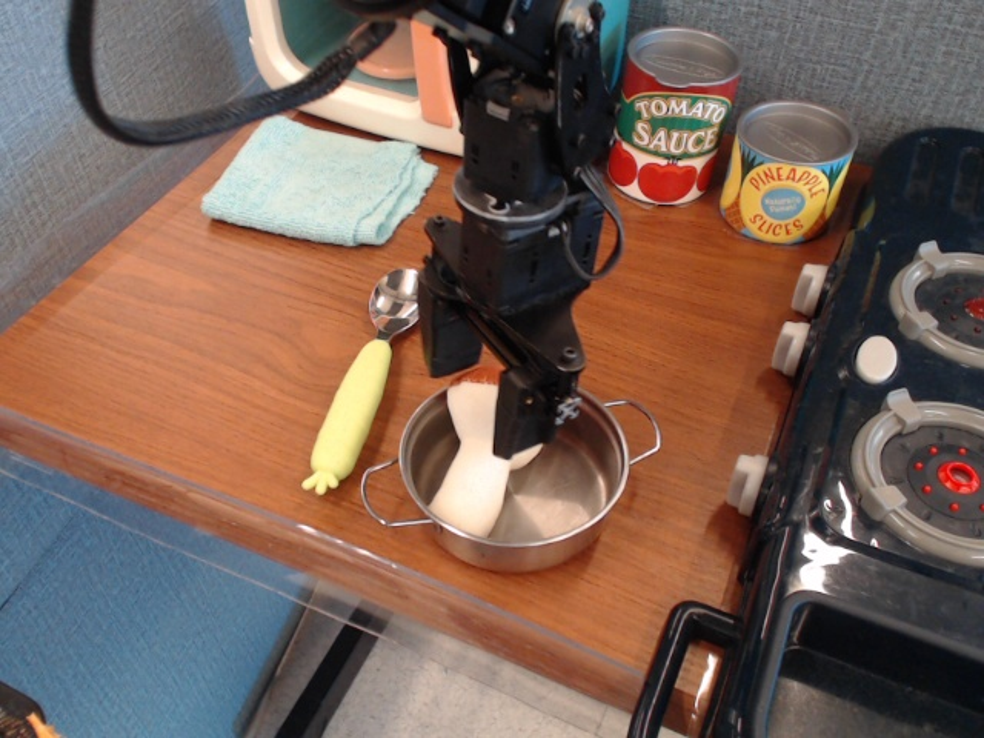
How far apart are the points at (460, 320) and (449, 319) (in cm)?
0.7
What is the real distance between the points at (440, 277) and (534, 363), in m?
0.064
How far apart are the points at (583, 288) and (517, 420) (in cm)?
5.7
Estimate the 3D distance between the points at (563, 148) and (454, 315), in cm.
11.4
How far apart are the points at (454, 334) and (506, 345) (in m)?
0.048
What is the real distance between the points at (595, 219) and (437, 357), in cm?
10.2
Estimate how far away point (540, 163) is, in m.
0.308
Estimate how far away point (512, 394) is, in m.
0.345
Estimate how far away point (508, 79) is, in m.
0.309
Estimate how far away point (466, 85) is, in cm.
31.2
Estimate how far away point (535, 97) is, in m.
0.301
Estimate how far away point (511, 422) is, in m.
0.354
